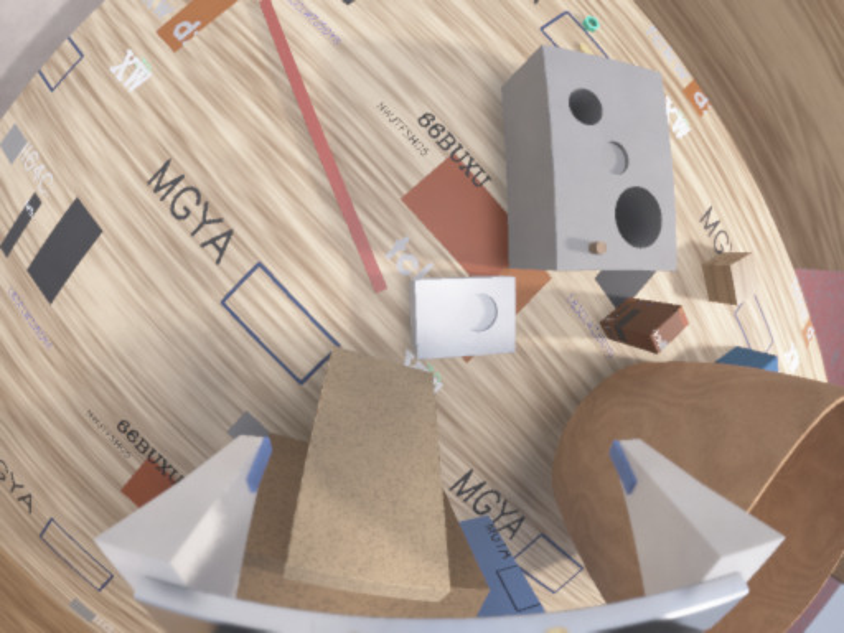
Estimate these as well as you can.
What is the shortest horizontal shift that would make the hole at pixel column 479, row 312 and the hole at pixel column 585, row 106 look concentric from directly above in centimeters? 13.8
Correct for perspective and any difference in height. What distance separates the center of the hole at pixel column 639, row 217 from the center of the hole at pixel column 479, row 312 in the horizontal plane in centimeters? 10.9
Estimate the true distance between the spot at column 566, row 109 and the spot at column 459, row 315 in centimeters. 14.5
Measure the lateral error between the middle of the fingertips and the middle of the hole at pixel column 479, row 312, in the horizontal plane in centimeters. 6.2
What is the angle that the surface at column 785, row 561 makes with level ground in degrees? 88
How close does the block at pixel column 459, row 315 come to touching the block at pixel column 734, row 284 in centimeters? 20.1
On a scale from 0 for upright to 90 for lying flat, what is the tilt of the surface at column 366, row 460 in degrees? 25
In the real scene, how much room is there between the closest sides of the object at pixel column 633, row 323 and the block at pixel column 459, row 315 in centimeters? 8.2
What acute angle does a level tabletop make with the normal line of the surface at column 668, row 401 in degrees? 6
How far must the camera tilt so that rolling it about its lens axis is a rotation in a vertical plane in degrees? 78
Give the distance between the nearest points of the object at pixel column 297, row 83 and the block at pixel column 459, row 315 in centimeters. 1.5
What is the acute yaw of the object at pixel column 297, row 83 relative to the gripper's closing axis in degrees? 66
